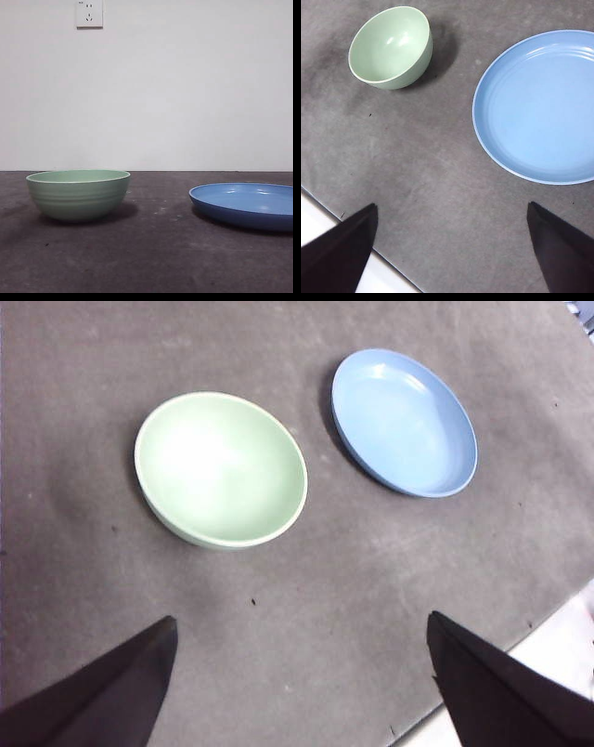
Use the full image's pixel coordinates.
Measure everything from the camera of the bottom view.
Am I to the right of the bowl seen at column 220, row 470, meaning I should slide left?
yes
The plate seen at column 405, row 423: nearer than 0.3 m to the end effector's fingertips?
no
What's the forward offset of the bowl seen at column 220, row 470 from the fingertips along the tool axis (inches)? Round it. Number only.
11
